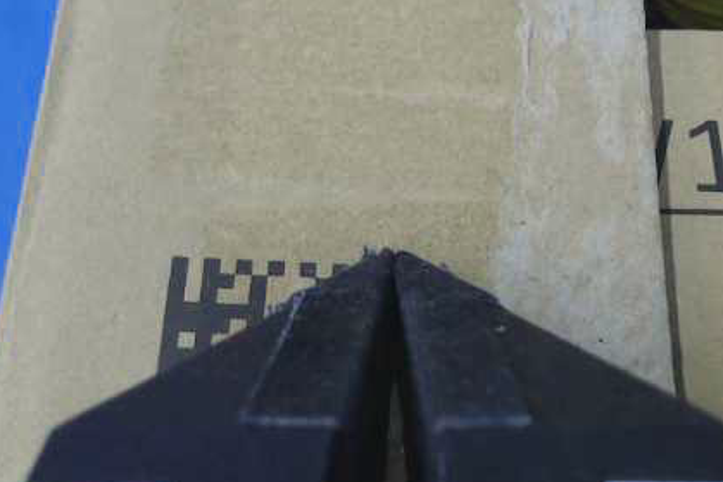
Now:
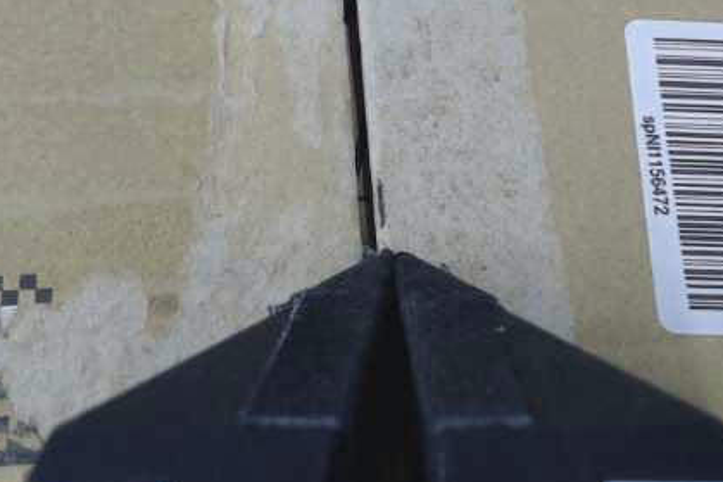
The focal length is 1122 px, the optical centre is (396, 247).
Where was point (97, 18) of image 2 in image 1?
[403, 13]
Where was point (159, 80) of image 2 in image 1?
[464, 81]
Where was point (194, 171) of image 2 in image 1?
[498, 176]
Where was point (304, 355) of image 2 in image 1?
on the gripper
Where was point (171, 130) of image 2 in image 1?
[476, 132]
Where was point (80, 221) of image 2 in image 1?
[389, 216]
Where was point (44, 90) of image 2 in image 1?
[352, 82]
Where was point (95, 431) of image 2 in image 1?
on the gripper
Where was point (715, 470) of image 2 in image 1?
on the gripper
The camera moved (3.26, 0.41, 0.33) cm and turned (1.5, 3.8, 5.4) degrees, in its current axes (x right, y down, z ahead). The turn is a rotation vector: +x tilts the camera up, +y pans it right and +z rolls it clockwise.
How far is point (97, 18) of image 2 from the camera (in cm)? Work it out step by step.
Same point in image 1: (403, 13)
Lens distortion: small
Corrected for the turn = (403, 13) rotated by (-1.5, -3.8, -5.4) degrees = (308, 47)
Shift in x = 308 − 97 = 211 px
Pixels from centre = 308 − 396 = -88 px
Depth = (focal length × move right − pixels from centre × move ahead) / shift = (1122 × 3.26 − (-88) × 0.33) / 211 = (3657.72 − (-29.04)) / 211 = 3686.76 / 211 = 17.5 cm
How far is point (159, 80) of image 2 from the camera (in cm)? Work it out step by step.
Same point in image 1: (464, 81)
Lens distortion: small
Corrected for the turn = (464, 81) rotated by (-1.5, -3.8, -5.4) degrees = (375, 109)
Shift in x = 375 − 159 = 216 px
Pixels from centre = 375 − 396 = -21 px
Depth = (focal length × move right − pixels from centre × move ahead) / shift = (1122 × 3.26 − (-21) × 0.33) / 216 = (3657.72 − (-6.93)) / 216 = 3664.65 / 216 = 17.0 cm
